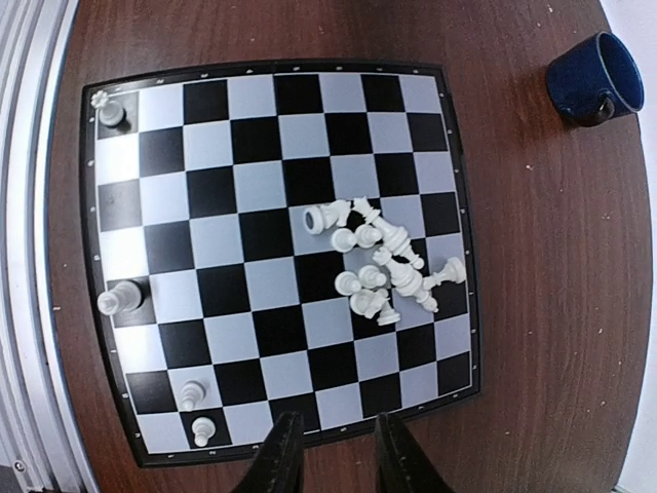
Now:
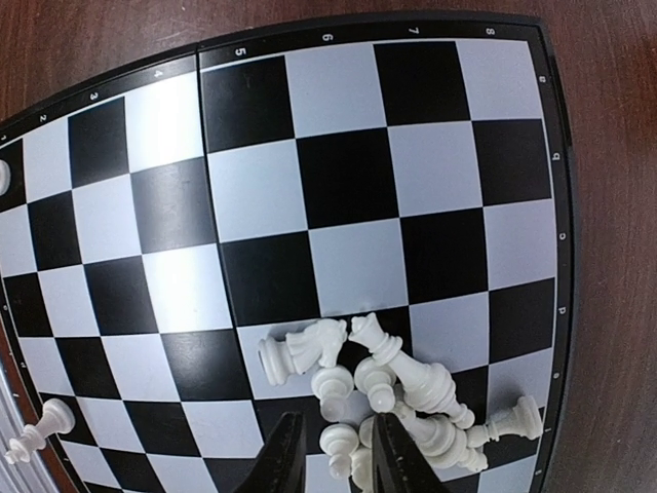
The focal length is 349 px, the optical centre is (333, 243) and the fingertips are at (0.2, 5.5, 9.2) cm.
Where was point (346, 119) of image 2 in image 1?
[348, 107]
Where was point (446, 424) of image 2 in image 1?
[408, 268]
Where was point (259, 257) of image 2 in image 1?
[304, 168]
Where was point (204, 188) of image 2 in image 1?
[276, 130]
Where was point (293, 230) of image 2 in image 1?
[322, 155]
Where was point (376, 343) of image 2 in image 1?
[366, 211]
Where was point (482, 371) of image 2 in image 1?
[423, 241]
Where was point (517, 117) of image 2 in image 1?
[428, 112]
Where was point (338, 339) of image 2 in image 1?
[347, 208]
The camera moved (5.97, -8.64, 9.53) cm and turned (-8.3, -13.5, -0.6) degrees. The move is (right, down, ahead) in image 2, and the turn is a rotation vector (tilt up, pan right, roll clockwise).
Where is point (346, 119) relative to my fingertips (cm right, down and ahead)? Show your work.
In image 1: (348, 107)
Lens distortion: small
Corrected for the turn = (348, 107) rotated by (8.3, 13.5, 0.6) degrees = (439, 38)
Disparity in x = 439 - 346 = 93 px
Pixels from centre = 439 - 333 = 106 px
Depth = (focal length * move right - pixels from centre * move ahead) / disparity = (349 * 5.97 - 106 * 9.53) / 93 = (2083.53 - 1010.18) / 93 = 1073.35 / 93 = 11.5 cm
Right of the camera ~ 0.4 cm
Down from the camera ~ -4.3 cm
Offset = (right, down, depth) - fingertips = (0.4, -4.3, 11.5) - (0.2, 5.5, 9.2) = (0.2, -9.8, 2.3) cm
If I closed now, would that point be between the fingertips? no
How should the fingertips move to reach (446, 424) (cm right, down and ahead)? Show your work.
In image 1: (408, 268)
Lens distortion: too large to triangulate
Estimated depth ~ 11.6 cm
Right of the camera ~ 4.3 cm
Down from the camera ~ 6.9 cm
Offset = (right, down, depth) - fingertips = (4.3, 6.9, 11.6) - (0.2, 5.5, 9.2) = (4.1, 1.4, 2.4) cm
If I closed now, would that point be between the fingertips? no
